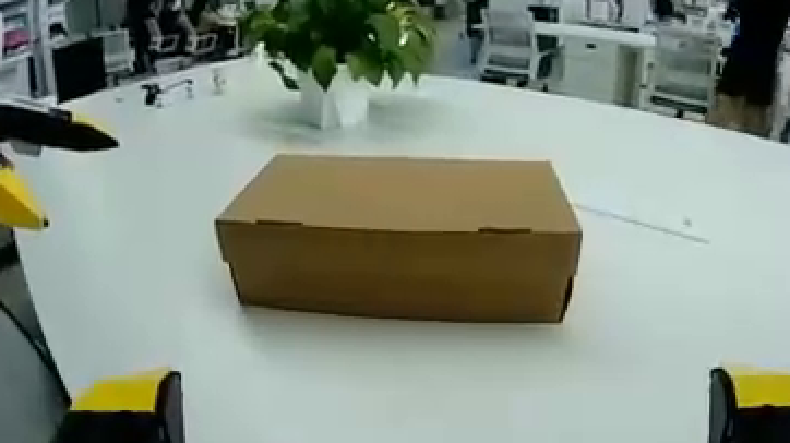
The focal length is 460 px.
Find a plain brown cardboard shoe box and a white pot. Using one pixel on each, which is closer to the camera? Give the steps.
Plain brown cardboard shoe box: at (431, 238), depth: about 34.5 cm
White pot: at (334, 108), depth: about 87.0 cm
Depths: 34.5 < 87.0
Answer: plain brown cardboard shoe box
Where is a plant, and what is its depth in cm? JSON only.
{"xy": [324, 29], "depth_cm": 76.8}
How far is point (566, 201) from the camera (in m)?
0.388
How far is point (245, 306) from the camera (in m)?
0.383
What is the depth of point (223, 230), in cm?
35.1
